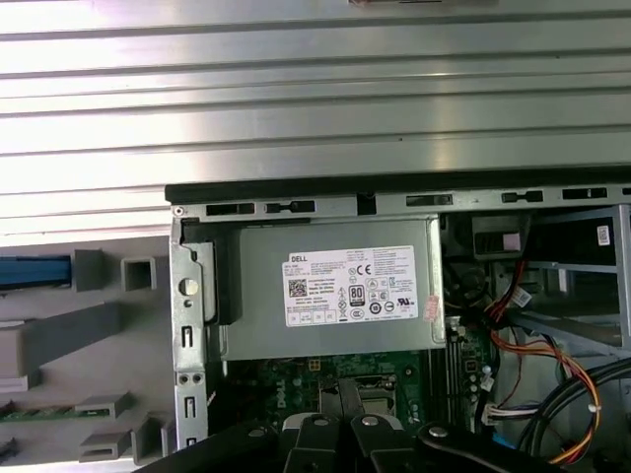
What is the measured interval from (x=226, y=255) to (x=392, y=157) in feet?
0.763

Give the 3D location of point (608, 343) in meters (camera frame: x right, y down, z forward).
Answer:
(0.181, 0.063, 0.238)

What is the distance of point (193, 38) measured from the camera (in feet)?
1.269

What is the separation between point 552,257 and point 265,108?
28.8 centimetres

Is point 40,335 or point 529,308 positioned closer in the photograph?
point 40,335

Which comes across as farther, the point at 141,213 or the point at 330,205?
the point at 141,213

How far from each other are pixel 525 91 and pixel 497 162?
80 mm

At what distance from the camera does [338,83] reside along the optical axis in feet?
1.279

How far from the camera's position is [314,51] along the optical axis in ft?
1.278

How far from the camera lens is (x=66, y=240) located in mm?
380

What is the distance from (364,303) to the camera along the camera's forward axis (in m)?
0.227

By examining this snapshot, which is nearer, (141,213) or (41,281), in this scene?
(41,281)

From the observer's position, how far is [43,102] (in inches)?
15.06

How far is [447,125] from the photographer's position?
15.42 inches

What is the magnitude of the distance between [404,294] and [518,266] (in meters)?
0.158

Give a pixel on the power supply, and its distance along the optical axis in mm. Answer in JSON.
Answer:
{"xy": [336, 286], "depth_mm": 227}

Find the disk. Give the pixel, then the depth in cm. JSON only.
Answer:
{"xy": [35, 272], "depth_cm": 29.6}

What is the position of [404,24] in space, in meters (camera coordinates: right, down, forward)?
(0.090, -0.220, 0.393)

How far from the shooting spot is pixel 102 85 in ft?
1.260
